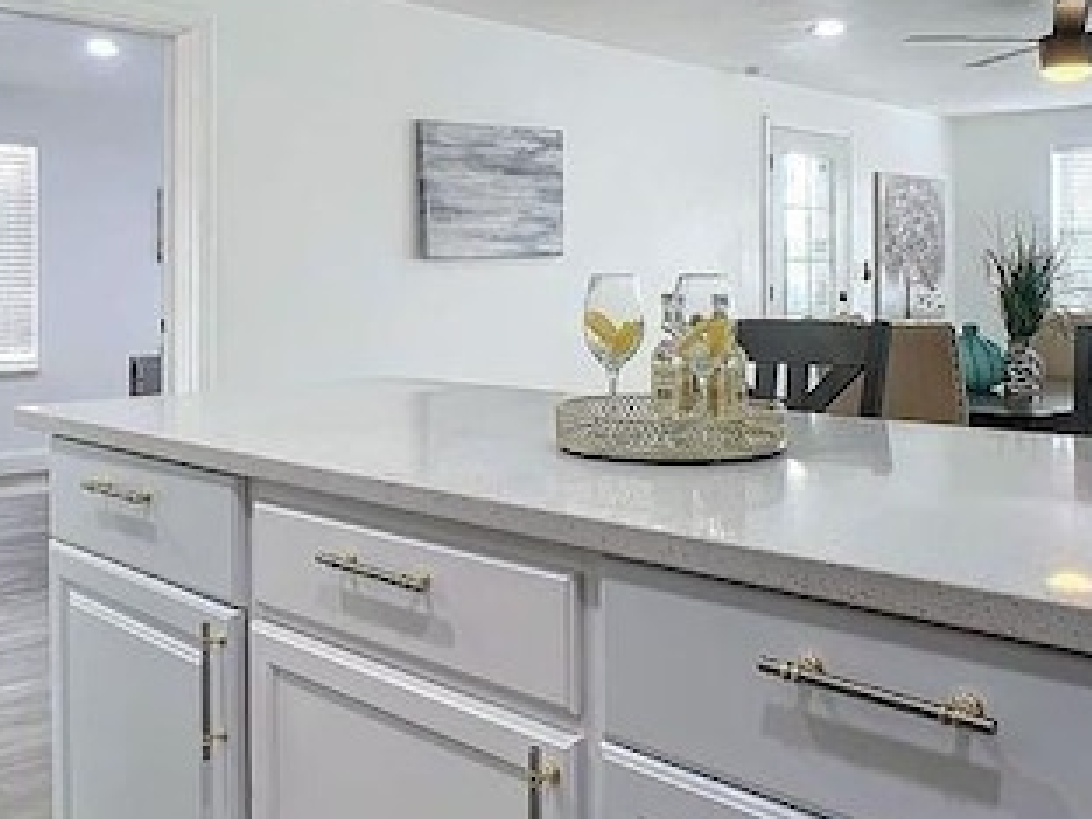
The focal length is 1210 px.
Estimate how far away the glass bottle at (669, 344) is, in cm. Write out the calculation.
Opposite edges: (670, 291), (670, 412)
Real size ≈ 16.2 cm
Size in pixels = 412 - 291 = 121 px
Depth = focal length × real size / size in pixels = 1210 × 16.2 / 121 = 162.0 cm
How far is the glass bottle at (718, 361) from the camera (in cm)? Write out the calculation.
Opposite edges: (717, 293), (722, 416)
Real size ≈ 16.4 cm
Size in pixels = √((722 - 717)² + (416 - 293)²) = 123 px
Depth = focal length × real size / size in pixels = 1210 × 16.4 / 123 = 161.3 cm
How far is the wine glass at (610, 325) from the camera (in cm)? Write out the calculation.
Opposite edges: (614, 271), (614, 393)
Real size ≈ 17.1 cm
Size in pixels = 393 - 271 = 122 px
Depth = focal length × real size / size in pixels = 1210 × 17.1 / 122 = 169.6 cm
